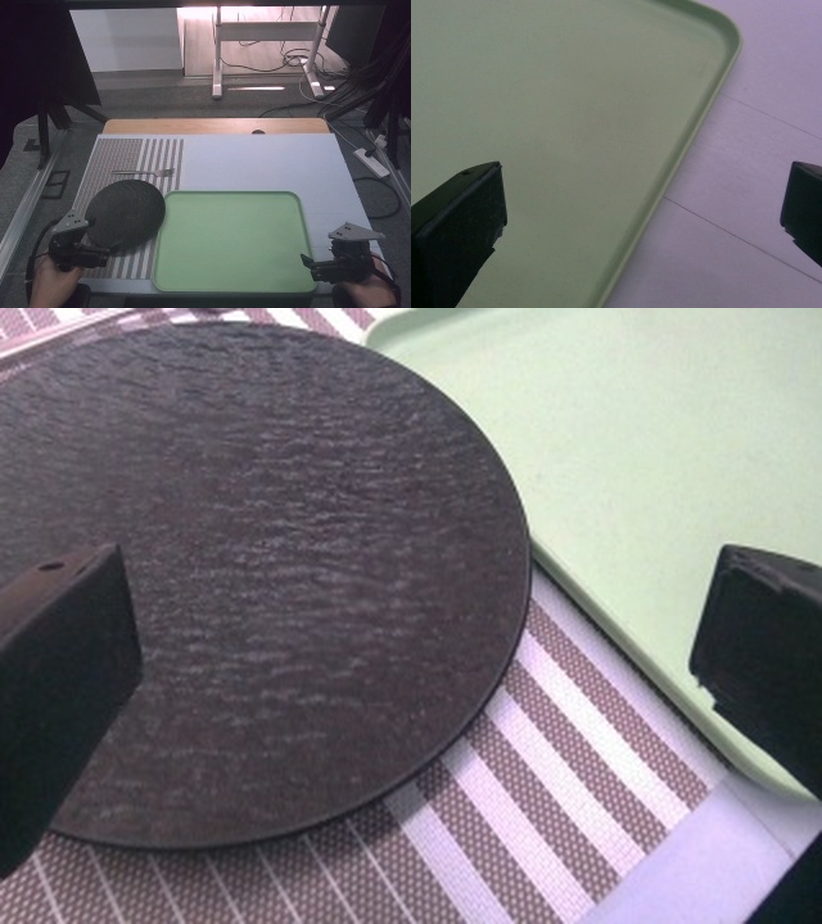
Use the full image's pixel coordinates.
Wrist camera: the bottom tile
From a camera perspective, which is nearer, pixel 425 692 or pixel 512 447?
pixel 425 692

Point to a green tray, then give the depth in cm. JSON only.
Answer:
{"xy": [632, 450], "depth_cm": 25.6}

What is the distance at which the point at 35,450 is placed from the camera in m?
0.189

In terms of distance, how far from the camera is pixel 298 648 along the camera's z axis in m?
0.172

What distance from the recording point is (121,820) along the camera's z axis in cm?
13.2

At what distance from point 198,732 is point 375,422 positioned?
13.7 centimetres

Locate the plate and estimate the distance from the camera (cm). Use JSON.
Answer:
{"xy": [221, 565], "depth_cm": 18.4}

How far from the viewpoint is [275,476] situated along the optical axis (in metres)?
0.205

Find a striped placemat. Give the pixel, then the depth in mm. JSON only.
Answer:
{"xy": [556, 796], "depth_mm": 173}

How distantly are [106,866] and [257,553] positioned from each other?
4.08 inches

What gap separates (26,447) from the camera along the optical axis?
0.621 ft

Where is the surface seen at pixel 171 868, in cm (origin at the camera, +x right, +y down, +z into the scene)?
(-6.5, 6.8, 14.6)

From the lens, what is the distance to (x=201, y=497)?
0.644ft

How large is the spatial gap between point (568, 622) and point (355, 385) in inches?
5.03

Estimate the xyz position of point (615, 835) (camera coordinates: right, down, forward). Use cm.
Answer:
(6.1, 6.6, 17.0)

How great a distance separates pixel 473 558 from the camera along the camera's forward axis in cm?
19.2

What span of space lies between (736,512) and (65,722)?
261 mm

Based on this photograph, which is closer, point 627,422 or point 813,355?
point 627,422

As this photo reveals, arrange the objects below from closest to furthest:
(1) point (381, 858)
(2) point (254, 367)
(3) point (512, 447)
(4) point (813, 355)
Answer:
1. (1) point (381, 858)
2. (2) point (254, 367)
3. (3) point (512, 447)
4. (4) point (813, 355)

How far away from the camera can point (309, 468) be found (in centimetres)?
20.9
